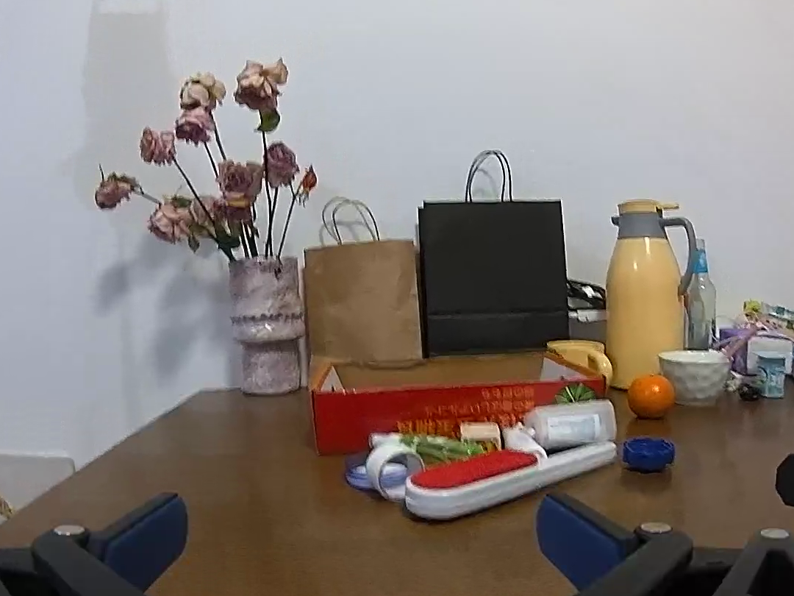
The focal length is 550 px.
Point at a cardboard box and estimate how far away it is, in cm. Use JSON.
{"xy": [430, 396], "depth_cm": 58.2}
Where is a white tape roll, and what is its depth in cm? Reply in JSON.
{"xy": [385, 453], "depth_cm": 45.7}
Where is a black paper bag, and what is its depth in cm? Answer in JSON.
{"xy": [491, 260], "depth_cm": 92.7}
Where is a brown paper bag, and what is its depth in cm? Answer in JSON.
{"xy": [360, 287], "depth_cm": 98.9}
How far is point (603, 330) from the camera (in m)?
0.92
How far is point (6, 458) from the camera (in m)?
1.11
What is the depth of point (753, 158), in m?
0.98
